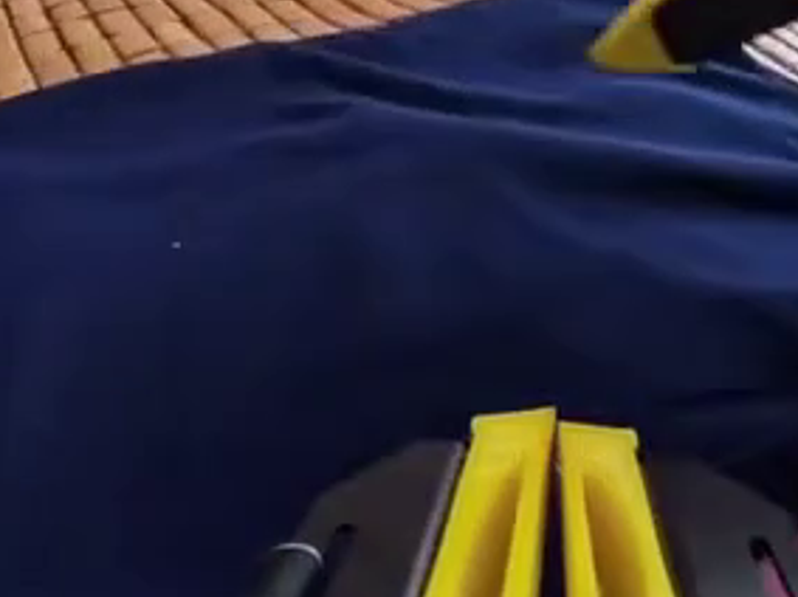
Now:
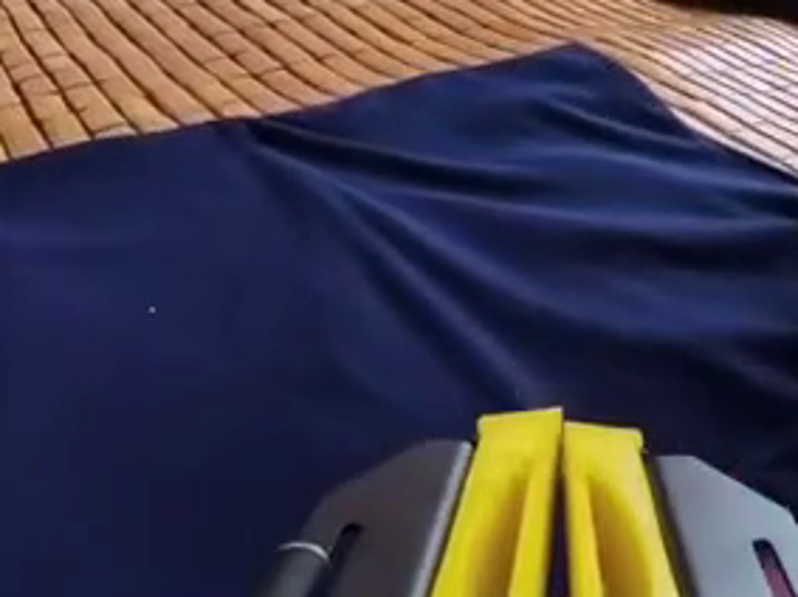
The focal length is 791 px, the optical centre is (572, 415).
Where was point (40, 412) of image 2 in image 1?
[59, 359]
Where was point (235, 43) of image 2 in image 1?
out of view
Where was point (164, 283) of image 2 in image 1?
[192, 219]
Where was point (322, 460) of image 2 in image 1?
[352, 412]
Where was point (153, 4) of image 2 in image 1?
out of view
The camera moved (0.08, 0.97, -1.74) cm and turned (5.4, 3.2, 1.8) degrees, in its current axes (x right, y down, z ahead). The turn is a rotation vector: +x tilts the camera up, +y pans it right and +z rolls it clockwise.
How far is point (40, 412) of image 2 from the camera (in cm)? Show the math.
Same point in image 1: (59, 359)
Lens distortion: too large to triangulate
Estimated depth ≈ 24.8 cm
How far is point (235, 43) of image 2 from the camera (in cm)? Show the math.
Same point in image 1: out of view, so can't triangulate
Estimated depth ≈ 59.2 cm
